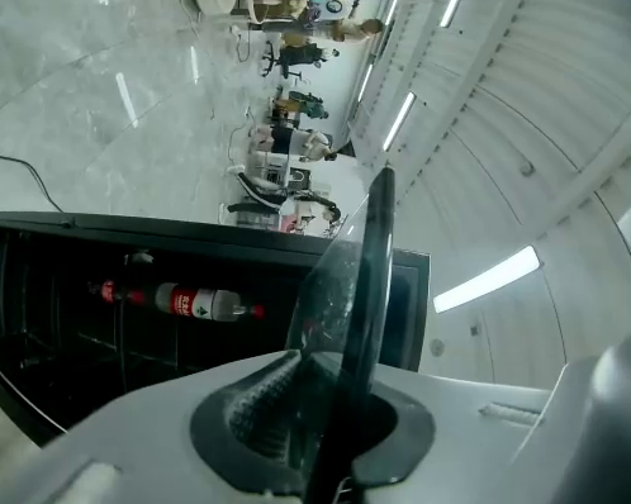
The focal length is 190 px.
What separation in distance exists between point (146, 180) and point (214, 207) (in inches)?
46.18

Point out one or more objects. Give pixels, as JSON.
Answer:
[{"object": "bottle", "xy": [193, 303]}]

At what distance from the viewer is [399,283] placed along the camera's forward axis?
0.739 feet

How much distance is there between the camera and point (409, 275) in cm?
22.5

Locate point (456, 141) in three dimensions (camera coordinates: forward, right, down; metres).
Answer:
(2.051, 1.881, -1.476)

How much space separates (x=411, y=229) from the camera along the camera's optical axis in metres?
3.00

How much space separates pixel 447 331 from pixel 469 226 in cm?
125.4

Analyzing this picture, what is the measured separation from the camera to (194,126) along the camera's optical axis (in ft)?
4.07

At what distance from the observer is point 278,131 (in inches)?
121.79

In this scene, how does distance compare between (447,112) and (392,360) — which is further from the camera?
(447,112)

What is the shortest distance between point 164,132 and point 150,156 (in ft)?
0.69

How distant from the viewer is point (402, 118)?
2.87 meters

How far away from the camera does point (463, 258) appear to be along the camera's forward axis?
6.361ft

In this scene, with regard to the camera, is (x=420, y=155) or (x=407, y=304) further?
(x=420, y=155)

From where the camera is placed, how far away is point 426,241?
261.5cm

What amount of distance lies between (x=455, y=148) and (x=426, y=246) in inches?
55.31

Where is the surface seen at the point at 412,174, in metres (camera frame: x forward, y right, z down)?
(2.900, 1.603, -1.290)

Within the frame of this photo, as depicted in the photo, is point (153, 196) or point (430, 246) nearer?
point (153, 196)
